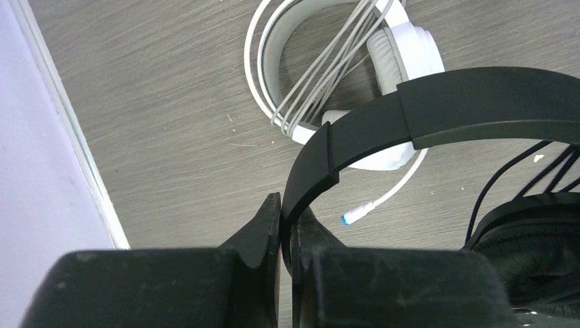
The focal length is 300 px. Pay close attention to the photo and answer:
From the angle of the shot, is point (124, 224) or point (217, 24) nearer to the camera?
point (217, 24)

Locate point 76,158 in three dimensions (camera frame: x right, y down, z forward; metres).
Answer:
(-0.357, -0.012, 0.491)

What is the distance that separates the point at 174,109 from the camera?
0.41 m

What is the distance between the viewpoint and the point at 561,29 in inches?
11.71

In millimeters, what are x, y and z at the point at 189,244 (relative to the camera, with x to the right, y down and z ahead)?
(-161, 127, 472)

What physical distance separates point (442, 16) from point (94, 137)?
0.50 metres

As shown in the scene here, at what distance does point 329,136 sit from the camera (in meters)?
0.10

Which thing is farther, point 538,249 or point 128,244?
point 128,244

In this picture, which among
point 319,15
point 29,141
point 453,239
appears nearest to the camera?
point 319,15

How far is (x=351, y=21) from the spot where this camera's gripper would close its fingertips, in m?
0.21

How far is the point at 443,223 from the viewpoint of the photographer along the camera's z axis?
0.37 metres

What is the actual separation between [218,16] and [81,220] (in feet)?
1.36

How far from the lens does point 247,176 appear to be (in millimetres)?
412

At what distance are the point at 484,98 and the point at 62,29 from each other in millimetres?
542

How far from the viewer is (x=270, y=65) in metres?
0.34

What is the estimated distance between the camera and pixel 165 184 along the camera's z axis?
1.458ft

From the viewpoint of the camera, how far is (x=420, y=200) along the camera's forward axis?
14.50 inches

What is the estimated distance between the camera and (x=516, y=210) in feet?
0.44

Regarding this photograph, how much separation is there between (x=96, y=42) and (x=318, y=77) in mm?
326

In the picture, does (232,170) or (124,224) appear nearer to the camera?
(232,170)

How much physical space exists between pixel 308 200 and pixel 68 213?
547 mm

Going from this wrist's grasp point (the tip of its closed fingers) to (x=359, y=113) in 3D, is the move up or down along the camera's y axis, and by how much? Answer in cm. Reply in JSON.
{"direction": "up", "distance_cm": 3.4}

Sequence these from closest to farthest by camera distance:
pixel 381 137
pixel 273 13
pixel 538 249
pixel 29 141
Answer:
1. pixel 381 137
2. pixel 538 249
3. pixel 273 13
4. pixel 29 141

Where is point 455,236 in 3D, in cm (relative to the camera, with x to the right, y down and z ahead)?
(20.9, 8.9, 36.9)

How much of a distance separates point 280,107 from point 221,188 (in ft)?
0.55

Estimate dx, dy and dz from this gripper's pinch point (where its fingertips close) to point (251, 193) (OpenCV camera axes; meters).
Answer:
(-0.052, 0.020, 0.267)

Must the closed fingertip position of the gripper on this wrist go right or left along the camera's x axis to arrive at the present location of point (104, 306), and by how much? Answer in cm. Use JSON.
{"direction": "left", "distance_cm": 1.6}
